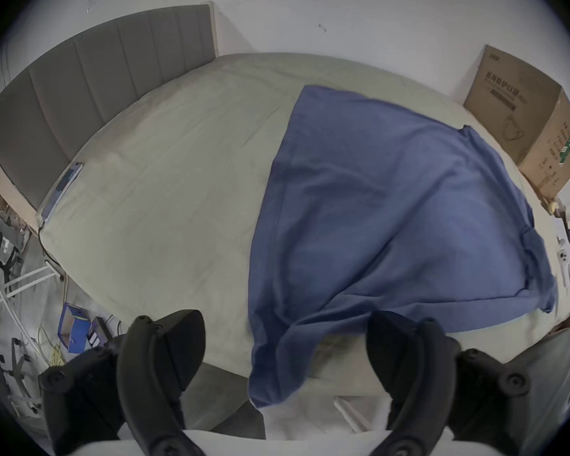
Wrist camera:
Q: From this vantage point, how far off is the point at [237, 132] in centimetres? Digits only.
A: 24.9
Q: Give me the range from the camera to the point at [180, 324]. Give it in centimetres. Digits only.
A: 7.2
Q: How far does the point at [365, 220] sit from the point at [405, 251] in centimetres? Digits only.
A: 4.7
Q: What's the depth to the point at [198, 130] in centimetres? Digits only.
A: 25.8
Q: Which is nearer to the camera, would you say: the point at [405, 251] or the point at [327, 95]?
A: point at [405, 251]
